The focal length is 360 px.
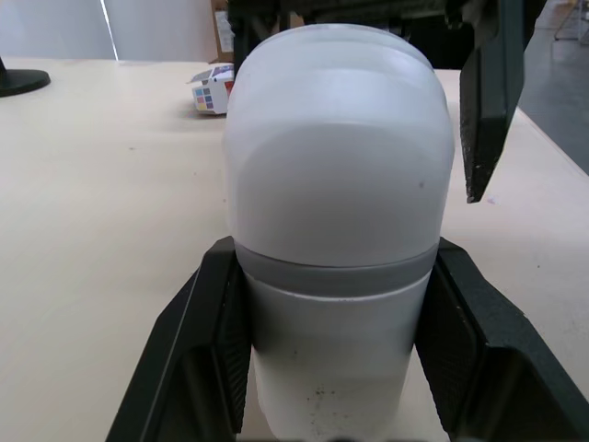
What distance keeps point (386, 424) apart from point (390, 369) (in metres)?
0.022

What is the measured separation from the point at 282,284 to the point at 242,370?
2.1 cm

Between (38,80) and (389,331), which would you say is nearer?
(389,331)

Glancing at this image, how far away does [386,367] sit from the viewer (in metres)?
0.079

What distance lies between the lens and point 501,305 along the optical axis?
0.209 ft

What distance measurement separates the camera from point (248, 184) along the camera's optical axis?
0.064 metres

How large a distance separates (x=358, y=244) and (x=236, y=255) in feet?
0.088

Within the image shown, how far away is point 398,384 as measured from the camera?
3.42 inches

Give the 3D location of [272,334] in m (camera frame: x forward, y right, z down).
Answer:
(0.076, -0.005, 0.024)

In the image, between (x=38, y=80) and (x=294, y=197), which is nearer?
(x=294, y=197)

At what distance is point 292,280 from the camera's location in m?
0.067

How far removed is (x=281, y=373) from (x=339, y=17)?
11.7 centimetres

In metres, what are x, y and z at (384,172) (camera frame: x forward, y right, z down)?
(0.060, 0.014, -0.008)

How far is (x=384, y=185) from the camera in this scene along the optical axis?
6.0cm

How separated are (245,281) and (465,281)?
4.3 cm

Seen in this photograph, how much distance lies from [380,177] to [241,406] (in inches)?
2.04

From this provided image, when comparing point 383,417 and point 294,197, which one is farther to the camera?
point 383,417

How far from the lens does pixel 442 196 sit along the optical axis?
6.8cm

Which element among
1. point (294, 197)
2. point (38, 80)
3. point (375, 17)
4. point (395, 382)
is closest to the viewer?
point (294, 197)

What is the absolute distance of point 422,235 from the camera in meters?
0.066

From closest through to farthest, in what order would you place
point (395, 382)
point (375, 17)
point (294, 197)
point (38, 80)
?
point (294, 197), point (395, 382), point (375, 17), point (38, 80)

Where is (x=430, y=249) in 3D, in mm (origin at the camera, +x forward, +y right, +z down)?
(69, 25, 6)

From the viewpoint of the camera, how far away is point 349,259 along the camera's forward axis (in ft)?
0.208
